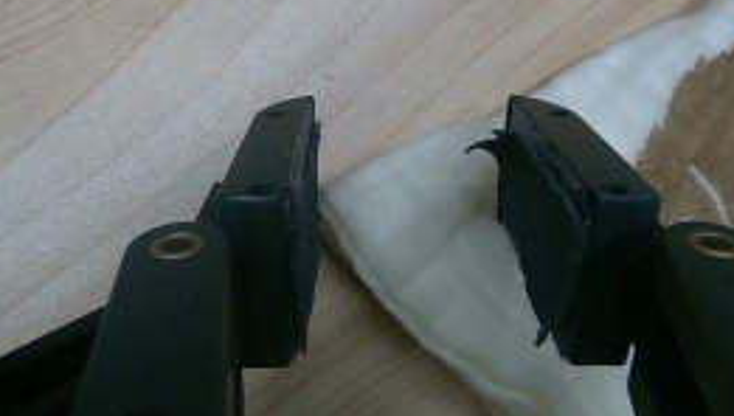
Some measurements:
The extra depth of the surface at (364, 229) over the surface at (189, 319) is 5 cm.
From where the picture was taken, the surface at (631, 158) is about 11 cm away.
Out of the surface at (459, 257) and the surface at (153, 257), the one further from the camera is the surface at (459, 257).
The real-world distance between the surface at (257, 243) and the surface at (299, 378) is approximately 4 cm.
